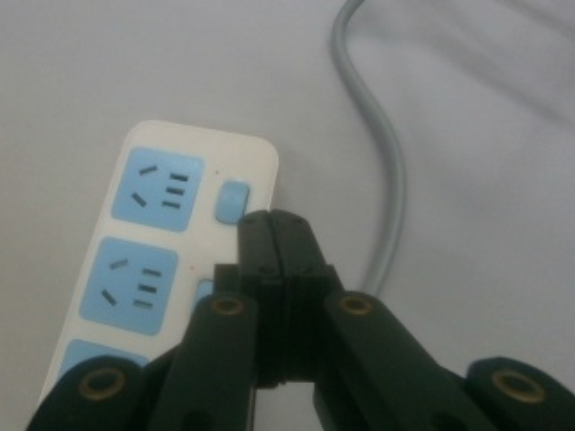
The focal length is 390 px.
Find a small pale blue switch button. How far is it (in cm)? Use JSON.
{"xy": [232, 200], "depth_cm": 16.3}
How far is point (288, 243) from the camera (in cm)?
9.3
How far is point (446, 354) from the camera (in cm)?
16.8
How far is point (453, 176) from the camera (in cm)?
18.9
